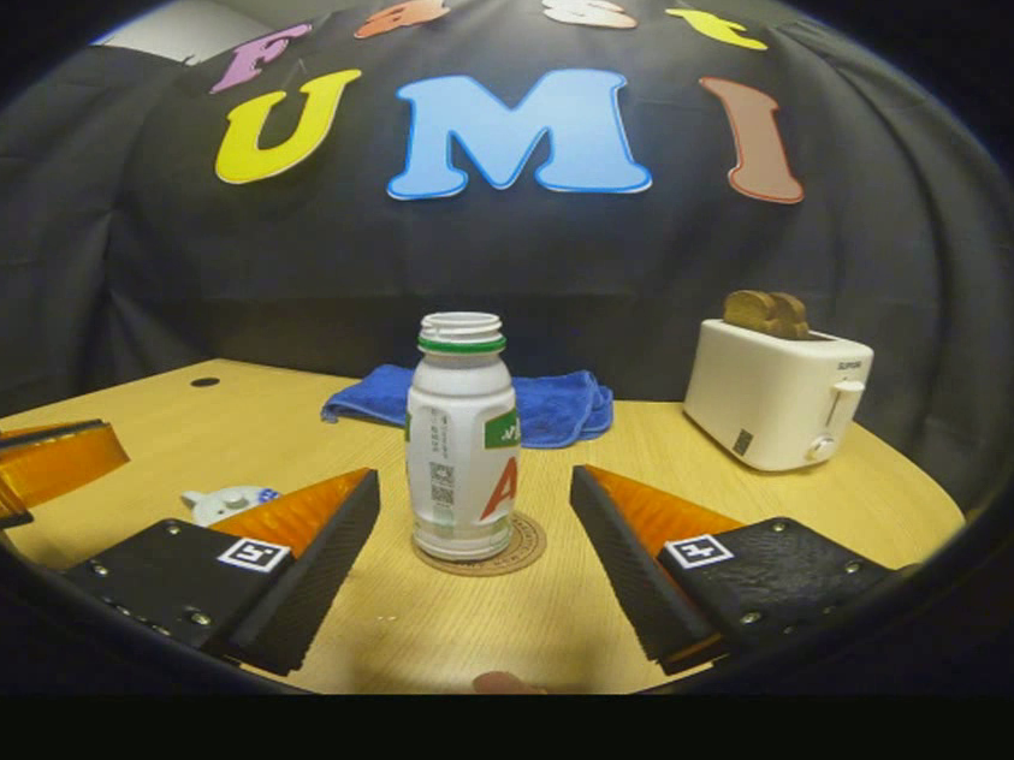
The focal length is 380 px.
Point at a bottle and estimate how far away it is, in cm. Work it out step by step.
Position in the image: (460, 435)
Edge pixels: (405, 437), (520, 437)
Apparent span = 520 - 405 = 115 px
Real span ≈ 6.1 cm
Depth = focal length × real span / apparent span = 380 × 6.1 / 115 = 20.2 cm
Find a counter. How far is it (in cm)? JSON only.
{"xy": [242, 411], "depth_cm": 45.5}
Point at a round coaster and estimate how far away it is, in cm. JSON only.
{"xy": [525, 550], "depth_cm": 22.3}
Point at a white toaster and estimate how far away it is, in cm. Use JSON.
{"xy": [771, 393], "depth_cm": 26.0}
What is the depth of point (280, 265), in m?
0.567
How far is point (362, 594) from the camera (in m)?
0.175
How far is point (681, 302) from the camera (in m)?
0.470
